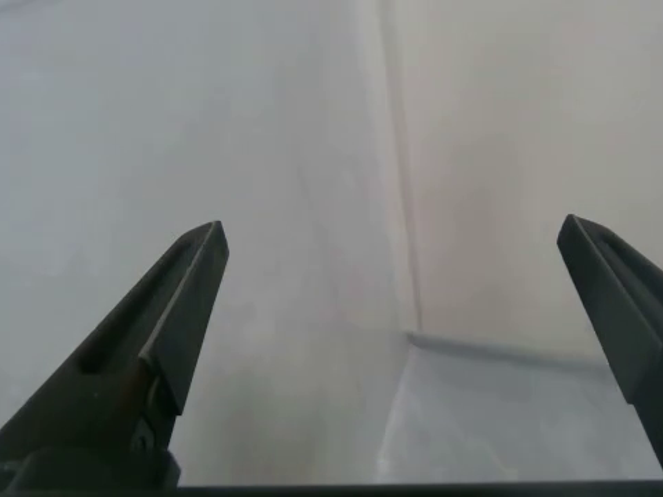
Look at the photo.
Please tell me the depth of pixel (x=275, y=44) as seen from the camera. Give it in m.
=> 0.405 m
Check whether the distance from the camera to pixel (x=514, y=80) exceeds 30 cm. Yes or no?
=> yes
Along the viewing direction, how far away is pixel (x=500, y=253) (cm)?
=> 65.4 cm
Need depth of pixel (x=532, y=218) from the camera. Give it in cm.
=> 59.9 cm
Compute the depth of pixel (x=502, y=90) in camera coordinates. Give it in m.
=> 0.510 m
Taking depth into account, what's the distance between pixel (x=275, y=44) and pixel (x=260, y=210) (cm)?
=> 14.5 cm
